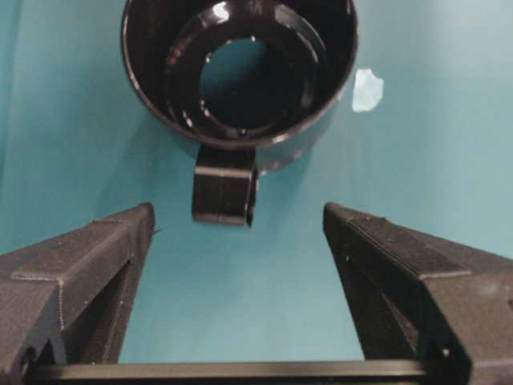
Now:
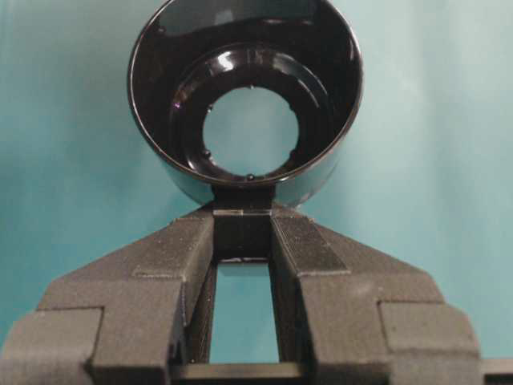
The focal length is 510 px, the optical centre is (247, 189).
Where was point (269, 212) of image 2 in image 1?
moved
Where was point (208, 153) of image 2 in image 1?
moved
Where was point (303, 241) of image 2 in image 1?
on the gripper
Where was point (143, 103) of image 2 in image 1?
moved
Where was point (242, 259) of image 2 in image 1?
moved
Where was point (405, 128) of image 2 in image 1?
out of view
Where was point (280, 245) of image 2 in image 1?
on the gripper
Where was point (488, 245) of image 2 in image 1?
out of view
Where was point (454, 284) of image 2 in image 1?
out of view
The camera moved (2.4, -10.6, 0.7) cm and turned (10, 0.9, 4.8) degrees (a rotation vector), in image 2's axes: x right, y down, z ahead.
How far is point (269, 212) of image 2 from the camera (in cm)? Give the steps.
Match in image 1: it moved, so can't triangulate
Depth by eye: about 13.7 cm
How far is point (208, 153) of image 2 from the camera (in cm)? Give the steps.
Match in image 1: it moved, so can't triangulate
Depth by eye: about 19.5 cm
